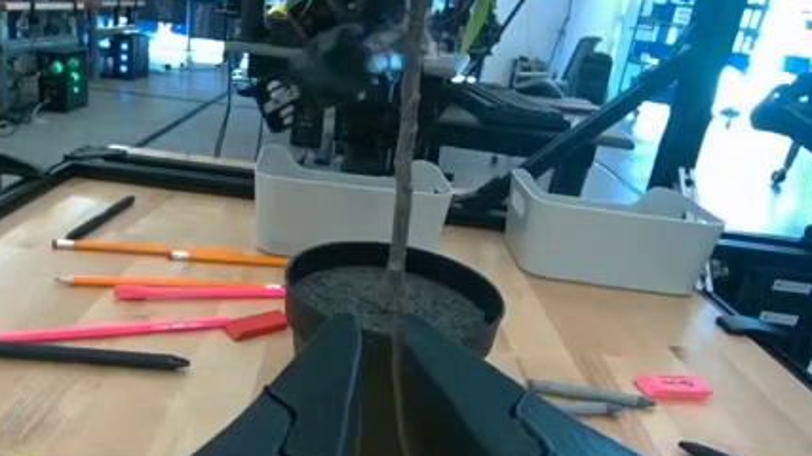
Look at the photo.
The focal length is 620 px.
Prompt: Which of the pink pencil @ (134, 291) and the plant pot @ (348, 257) sits nearer to my fingertips?
Response: The plant pot.

